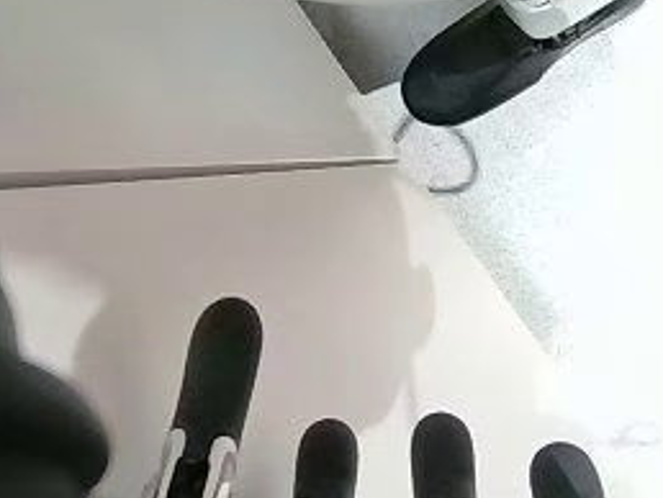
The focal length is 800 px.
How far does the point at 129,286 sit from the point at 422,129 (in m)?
0.446

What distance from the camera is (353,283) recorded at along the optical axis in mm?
276

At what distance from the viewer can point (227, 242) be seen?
0.215m

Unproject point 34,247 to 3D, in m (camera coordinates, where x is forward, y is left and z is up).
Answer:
(0.148, 0.053, 0.000)

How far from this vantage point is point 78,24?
0.748ft

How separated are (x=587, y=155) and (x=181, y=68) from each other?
0.372 metres

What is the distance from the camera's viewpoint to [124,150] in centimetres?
20.1

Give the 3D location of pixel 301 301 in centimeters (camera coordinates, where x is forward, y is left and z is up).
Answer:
(23.0, 0.8, -1.5)

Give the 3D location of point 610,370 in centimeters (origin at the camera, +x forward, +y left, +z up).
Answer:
(57.9, -20.4, -9.0)

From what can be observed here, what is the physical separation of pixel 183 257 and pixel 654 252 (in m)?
0.453

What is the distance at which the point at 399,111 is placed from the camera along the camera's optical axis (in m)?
0.585

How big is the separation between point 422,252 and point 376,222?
47 mm

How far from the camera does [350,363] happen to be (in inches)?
9.13

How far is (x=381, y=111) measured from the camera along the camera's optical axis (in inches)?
23.07

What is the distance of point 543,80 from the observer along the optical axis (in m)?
0.568

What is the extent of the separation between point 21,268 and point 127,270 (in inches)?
1.13

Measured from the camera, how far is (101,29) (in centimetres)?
23.9

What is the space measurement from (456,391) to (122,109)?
0.161 m
